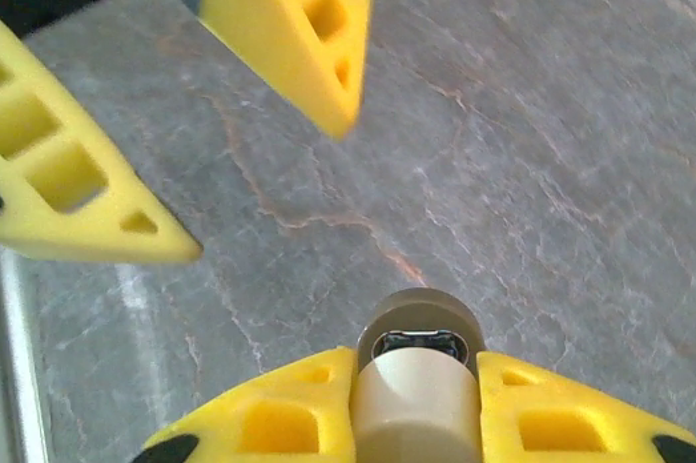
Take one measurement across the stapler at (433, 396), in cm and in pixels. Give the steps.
True size ≈ 1.8 cm
Endpoints: (353, 396), (478, 397)
Size in the image = √((478 - 353)² + (397 - 396)²) = 125 px
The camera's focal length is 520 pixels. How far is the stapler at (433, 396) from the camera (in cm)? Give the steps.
Depth = focal length · true size / size in the image = 520 · 1.8 / 125 = 7.5 cm
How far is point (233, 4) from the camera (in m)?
0.14
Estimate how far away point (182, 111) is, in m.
0.29
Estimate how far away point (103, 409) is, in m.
0.24
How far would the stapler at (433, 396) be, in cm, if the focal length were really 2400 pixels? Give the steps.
Depth = focal length · true size / size in the image = 2400 · 1.8 / 125 = 34.6 cm
